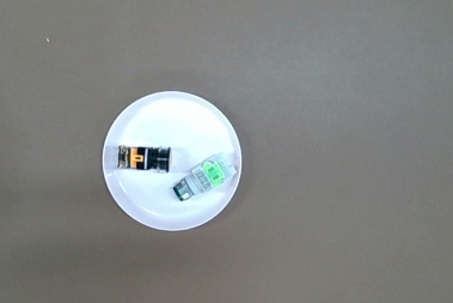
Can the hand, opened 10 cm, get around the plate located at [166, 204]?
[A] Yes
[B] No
[B] No
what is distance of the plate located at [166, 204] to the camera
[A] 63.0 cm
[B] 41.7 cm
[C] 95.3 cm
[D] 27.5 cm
[A] 63.0 cm
